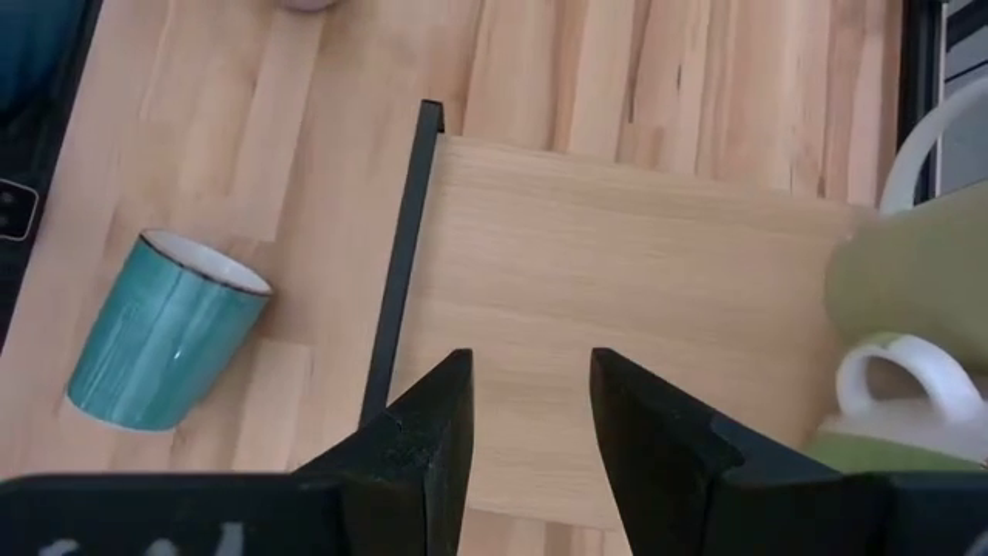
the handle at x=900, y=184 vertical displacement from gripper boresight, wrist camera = up: 1.2 centimeters
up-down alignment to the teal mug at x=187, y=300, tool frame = down: 6.8 centimeters
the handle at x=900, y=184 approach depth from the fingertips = 16.2 centimeters
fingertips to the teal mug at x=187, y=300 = 29.2 centimeters
